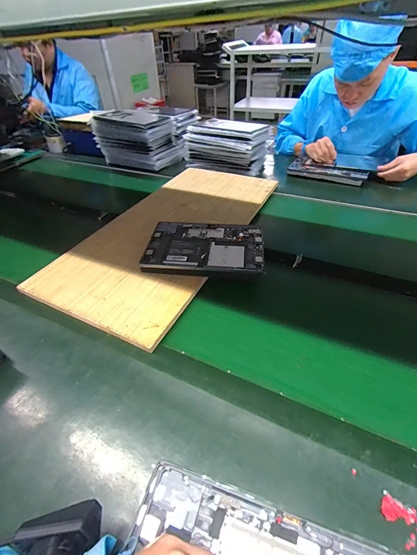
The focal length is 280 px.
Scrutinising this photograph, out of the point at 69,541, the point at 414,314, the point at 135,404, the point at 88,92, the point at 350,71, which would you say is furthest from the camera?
the point at 88,92

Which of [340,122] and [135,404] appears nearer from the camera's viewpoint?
[135,404]

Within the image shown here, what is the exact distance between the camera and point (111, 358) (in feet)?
1.506

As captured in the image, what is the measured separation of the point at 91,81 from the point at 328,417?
6.429ft

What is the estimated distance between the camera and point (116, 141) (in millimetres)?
1054

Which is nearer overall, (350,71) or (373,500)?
(373,500)

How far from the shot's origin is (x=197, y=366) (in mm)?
442

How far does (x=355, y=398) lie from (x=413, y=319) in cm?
25.9

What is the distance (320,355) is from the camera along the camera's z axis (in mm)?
458

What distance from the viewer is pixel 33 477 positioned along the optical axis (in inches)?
13.77

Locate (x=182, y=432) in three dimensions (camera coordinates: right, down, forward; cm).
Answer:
(-3.6, 21.0, 37.6)

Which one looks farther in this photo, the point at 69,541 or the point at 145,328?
the point at 145,328

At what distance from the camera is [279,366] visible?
444 millimetres

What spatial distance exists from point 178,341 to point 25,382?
25.4 cm

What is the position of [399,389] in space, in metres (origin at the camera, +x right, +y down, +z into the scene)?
(0.278, 0.163, 0.407)

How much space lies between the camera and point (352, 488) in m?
0.321

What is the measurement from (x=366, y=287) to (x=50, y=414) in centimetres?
61.8

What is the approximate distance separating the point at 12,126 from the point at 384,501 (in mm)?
1963

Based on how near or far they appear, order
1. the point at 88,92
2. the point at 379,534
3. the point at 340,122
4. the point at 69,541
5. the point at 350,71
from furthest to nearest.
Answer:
the point at 88,92
the point at 340,122
the point at 350,71
the point at 379,534
the point at 69,541

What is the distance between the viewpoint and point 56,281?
584 millimetres

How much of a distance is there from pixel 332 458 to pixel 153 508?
0.216 meters

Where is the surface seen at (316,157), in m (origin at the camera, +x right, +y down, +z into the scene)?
(0.384, -0.427, 0.987)

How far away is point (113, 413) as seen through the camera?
0.398m
